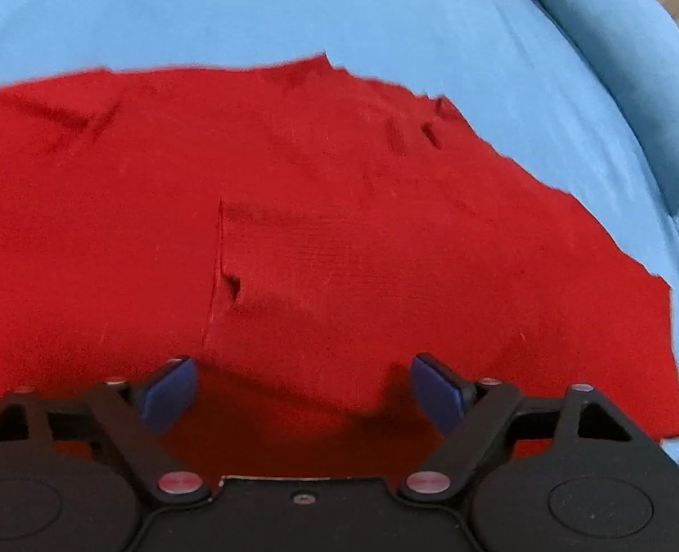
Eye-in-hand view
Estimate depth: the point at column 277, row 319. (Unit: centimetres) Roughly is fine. approx. 15 centimetres
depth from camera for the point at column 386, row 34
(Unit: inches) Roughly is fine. approx. 11 inches
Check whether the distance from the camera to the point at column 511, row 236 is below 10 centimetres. no
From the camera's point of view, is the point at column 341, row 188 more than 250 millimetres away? no
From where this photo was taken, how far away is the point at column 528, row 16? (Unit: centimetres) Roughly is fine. approx. 51 centimetres
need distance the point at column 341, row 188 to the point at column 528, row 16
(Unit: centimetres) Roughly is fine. approx. 57 centimetres
